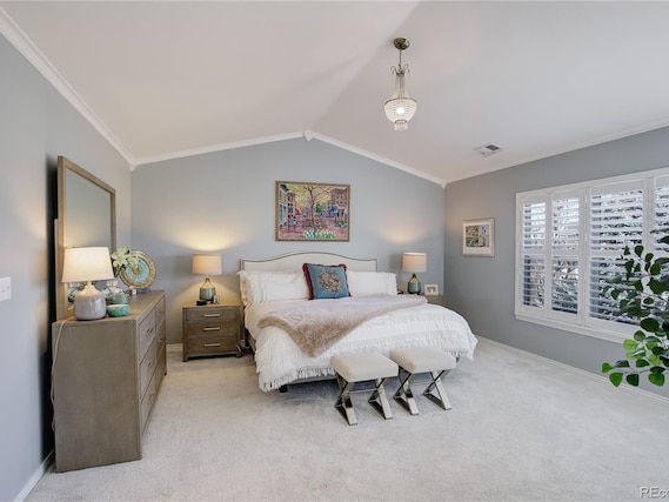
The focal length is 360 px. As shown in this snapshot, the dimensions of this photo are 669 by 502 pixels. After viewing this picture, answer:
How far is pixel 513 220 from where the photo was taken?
4658 mm

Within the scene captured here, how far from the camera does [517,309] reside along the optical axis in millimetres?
4552

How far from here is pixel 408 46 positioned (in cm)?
289

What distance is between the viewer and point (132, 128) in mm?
3494

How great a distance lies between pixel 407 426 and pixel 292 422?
0.87 m

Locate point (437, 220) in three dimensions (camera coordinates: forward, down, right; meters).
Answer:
(5.90, -0.49, 1.68)

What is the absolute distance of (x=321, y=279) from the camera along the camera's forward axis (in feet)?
15.0

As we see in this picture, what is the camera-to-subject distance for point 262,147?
503 centimetres

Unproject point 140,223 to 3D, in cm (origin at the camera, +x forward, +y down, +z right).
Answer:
(458, -34, -241)

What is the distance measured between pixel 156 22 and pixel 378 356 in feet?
8.89

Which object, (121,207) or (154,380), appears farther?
(121,207)

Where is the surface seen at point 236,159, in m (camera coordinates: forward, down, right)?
(4.93, -1.23, -1.31)

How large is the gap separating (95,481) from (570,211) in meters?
4.67

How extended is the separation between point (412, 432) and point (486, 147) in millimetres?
3338

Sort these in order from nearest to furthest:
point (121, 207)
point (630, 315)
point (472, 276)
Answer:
point (630, 315), point (121, 207), point (472, 276)

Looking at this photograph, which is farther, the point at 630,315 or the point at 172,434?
the point at 172,434

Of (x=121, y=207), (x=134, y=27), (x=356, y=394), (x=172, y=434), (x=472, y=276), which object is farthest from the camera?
(x=472, y=276)

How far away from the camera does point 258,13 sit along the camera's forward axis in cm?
219

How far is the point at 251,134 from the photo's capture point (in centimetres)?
470

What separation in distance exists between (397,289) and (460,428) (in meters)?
2.90

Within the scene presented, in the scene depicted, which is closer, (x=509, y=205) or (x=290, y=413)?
(x=290, y=413)

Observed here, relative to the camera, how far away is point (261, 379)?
3021mm

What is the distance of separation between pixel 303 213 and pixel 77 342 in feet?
11.1
